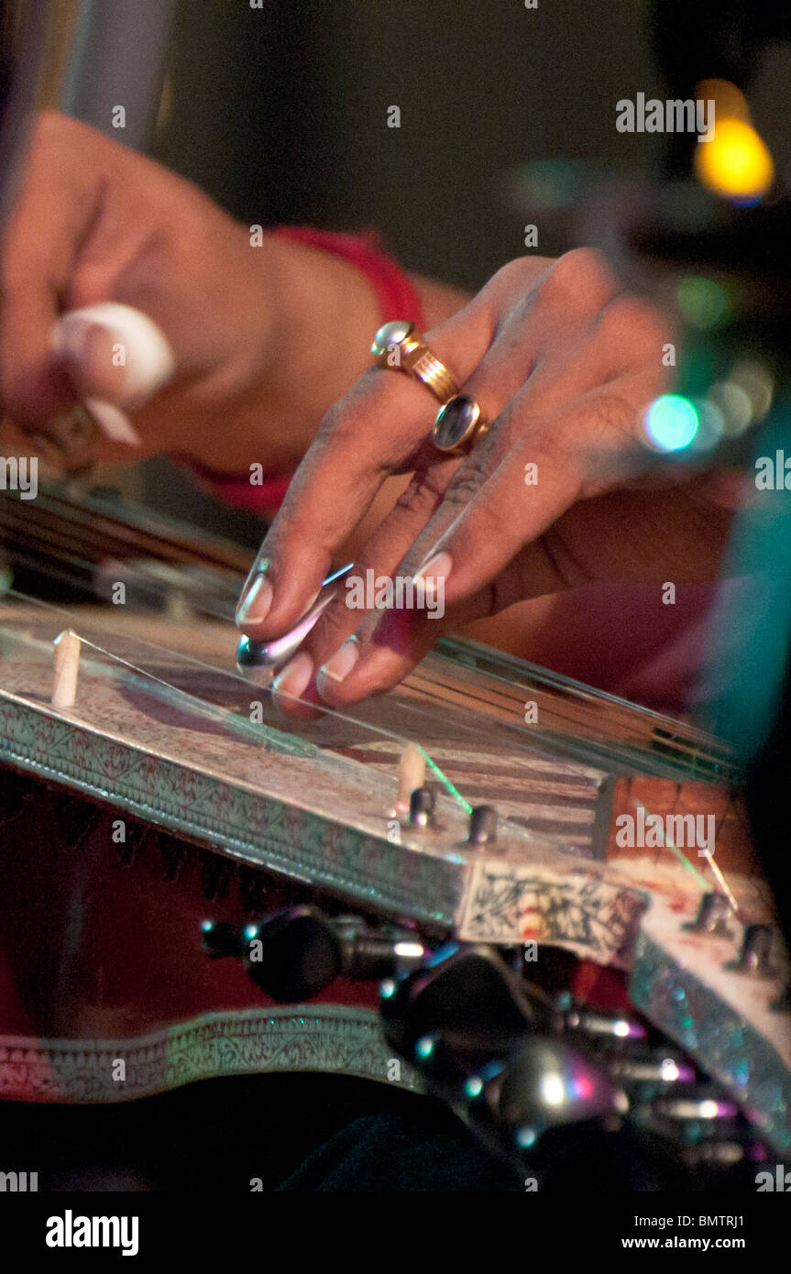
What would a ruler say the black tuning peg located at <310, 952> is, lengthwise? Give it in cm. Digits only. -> 4.0
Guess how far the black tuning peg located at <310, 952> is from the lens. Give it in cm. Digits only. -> 32.4
